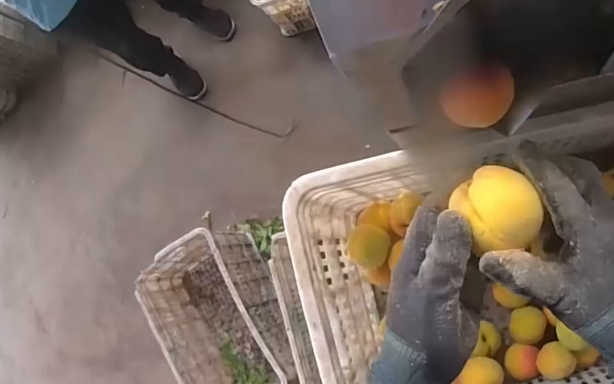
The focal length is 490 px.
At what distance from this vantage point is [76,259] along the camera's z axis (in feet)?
6.259

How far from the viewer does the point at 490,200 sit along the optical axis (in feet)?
0.957

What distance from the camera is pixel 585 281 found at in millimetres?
264

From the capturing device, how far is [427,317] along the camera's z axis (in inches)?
11.48

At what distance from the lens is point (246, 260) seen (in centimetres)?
156.0

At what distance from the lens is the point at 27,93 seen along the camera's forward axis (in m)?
2.092

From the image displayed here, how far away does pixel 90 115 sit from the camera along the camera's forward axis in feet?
6.390
